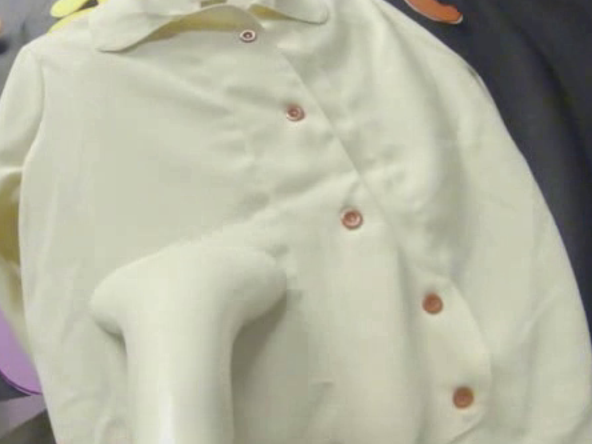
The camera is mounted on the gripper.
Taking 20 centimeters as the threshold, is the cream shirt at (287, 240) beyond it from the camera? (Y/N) Y
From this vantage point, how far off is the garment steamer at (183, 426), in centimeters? 11.5 centimeters
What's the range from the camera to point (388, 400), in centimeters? 24.4 centimeters
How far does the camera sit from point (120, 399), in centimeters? 21.2 centimeters
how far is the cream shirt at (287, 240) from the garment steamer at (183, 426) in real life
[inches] 6.9 inches
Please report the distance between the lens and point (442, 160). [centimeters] 33.2 centimeters
